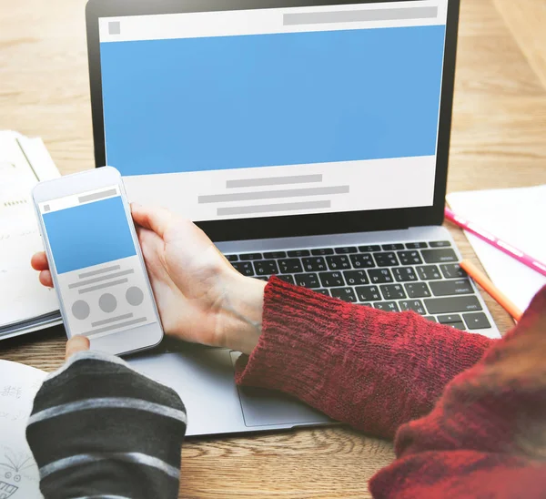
Q: Give the true size of the white smartphone along its longest axis.
A: 129 mm, roughly.
Q: I need the width of the white smartphone.
A: Maybe 63 mm.
Q: the depth at the white smartphone?
A: Somewhere near 764 mm.
Q: Taking depth into account, what's the distance between the laptop keyboard located at (380,278) and the white smartphone located at (96,261)?
A: About 210 mm apart.
